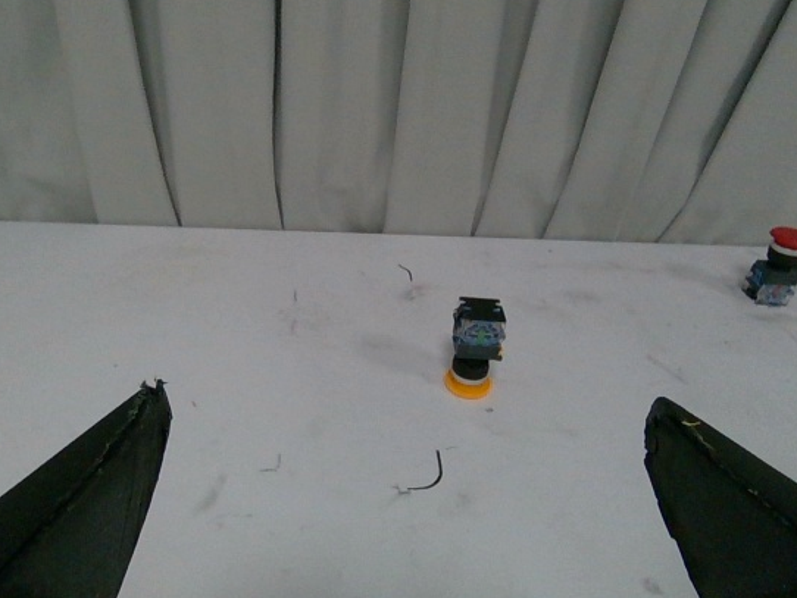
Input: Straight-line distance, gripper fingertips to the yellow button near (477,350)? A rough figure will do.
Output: 36 centimetres
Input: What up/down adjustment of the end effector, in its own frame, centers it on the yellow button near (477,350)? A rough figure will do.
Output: down 21 centimetres
